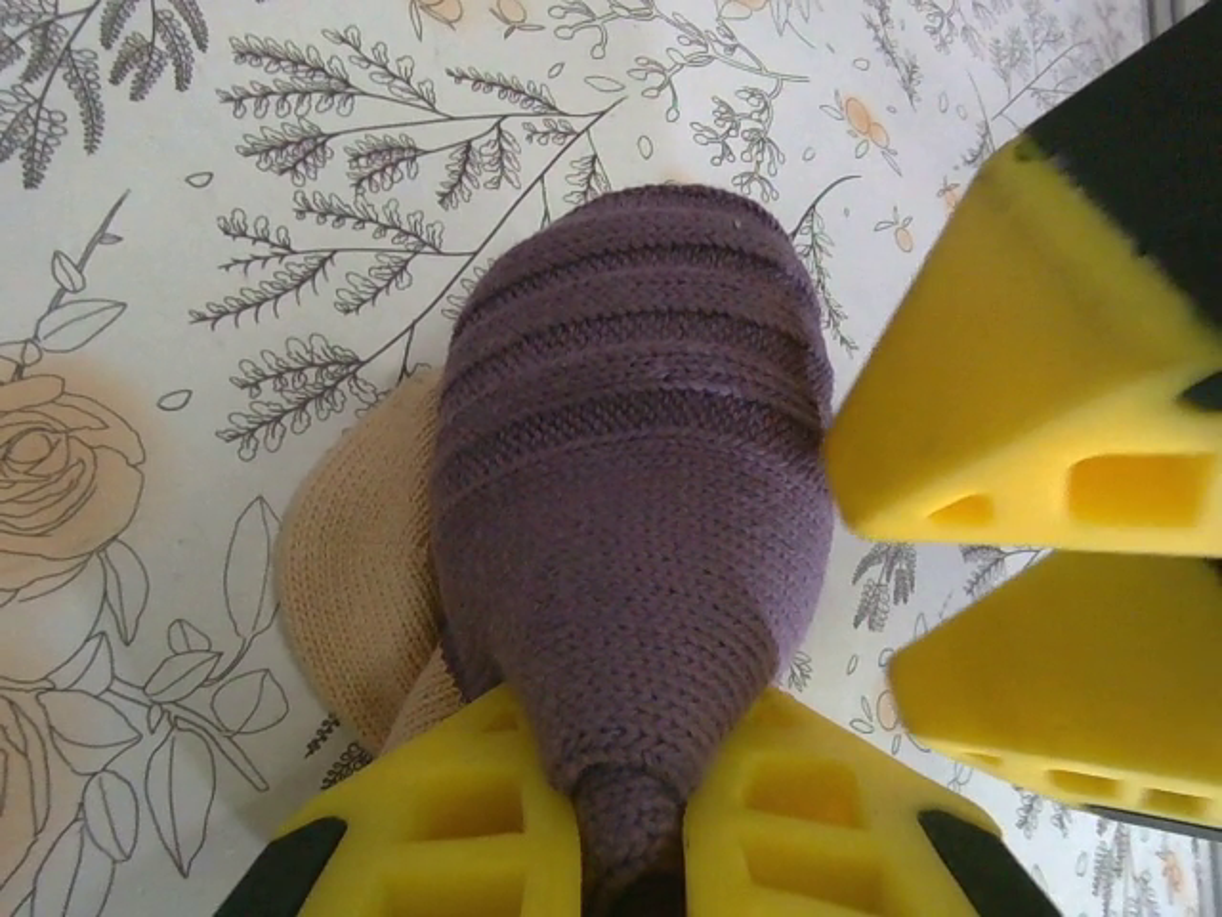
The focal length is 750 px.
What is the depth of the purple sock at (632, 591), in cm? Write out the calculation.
True size ≈ 7.5 cm
Edge pixels: (627, 190), (636, 878)
Apparent size = √((636 - 627)² + (878 - 190)²) = 688 px
Distance from the camera = focal length × true size / apparent size = 750 × 7.5 / 688 = 8.2 cm
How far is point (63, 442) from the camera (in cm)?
10.0
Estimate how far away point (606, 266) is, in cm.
8.9
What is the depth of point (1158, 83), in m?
0.07
